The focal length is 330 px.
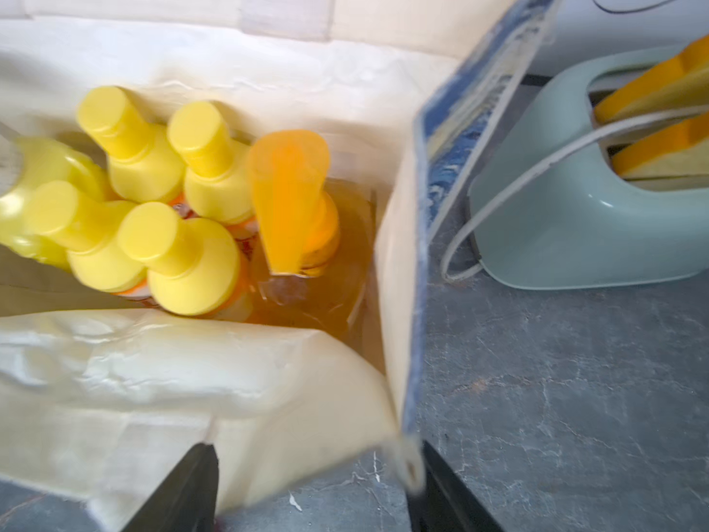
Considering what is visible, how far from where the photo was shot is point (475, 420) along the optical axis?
0.34m

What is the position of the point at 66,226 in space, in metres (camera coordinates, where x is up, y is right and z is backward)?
(0.017, -0.136, -0.136)

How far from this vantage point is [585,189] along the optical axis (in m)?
0.24

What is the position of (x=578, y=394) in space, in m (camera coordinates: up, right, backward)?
(-0.118, 0.215, -0.351)

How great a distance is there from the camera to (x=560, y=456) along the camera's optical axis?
334mm

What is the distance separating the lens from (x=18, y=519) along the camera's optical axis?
11.45 inches

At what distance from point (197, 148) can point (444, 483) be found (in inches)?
6.08

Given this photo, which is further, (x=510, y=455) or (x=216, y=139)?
(x=510, y=455)

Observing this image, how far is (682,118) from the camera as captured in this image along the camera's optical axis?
0.22m

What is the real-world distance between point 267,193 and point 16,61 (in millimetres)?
206

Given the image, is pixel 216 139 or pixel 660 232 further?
pixel 660 232

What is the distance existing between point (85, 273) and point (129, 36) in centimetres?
12.1

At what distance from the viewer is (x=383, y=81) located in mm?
145

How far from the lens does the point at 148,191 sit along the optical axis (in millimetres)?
185

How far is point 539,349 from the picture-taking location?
0.36m

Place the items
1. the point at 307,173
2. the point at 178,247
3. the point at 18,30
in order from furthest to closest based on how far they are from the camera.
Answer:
1. the point at 18,30
2. the point at 178,247
3. the point at 307,173

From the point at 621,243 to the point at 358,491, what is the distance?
0.29 metres

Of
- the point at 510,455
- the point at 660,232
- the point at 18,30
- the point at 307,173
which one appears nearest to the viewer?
the point at 307,173

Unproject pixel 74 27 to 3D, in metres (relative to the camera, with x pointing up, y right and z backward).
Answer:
(0.119, -0.149, -0.155)

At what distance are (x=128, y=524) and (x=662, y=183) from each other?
314 mm

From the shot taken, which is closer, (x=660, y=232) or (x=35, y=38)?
(x=35, y=38)

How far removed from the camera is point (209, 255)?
0.16 metres

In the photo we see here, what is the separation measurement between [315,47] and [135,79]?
10.9 cm
